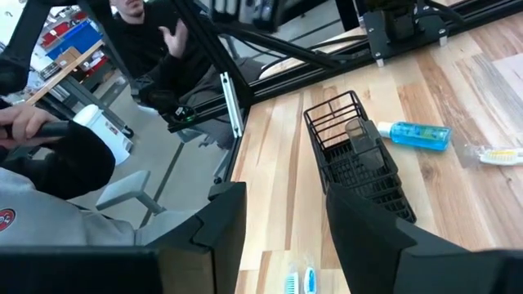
range to the small blue bottle seen at [422, 135] from gripper tips:
31.8 cm
left or right the toothbrush seen at [498, 158]:
Right
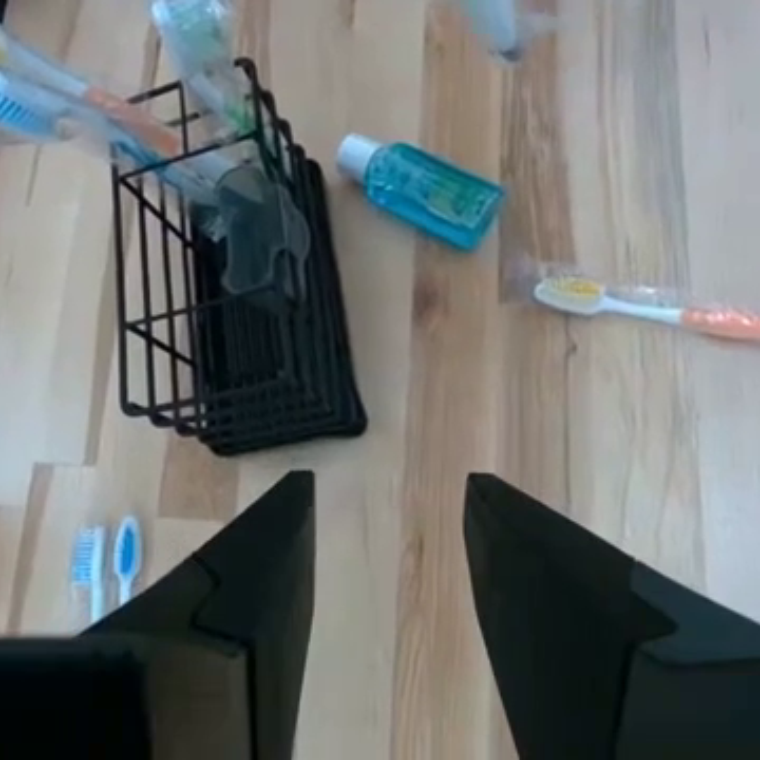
range to the blue-bristled toothbrush seen at [87, 552] from gripper tips:
29.7 cm
left or right the small blue bottle seen at [448, 201]:
Right
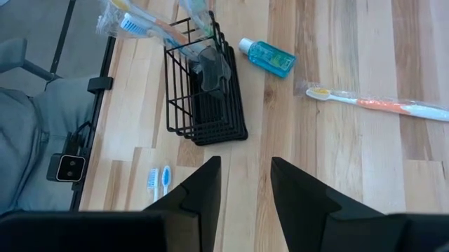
range to the blue-bristled toothbrush seen at [153, 175] from gripper tips:
28.6 cm
left or right the small blue bottle seen at [269, 57]:
Right
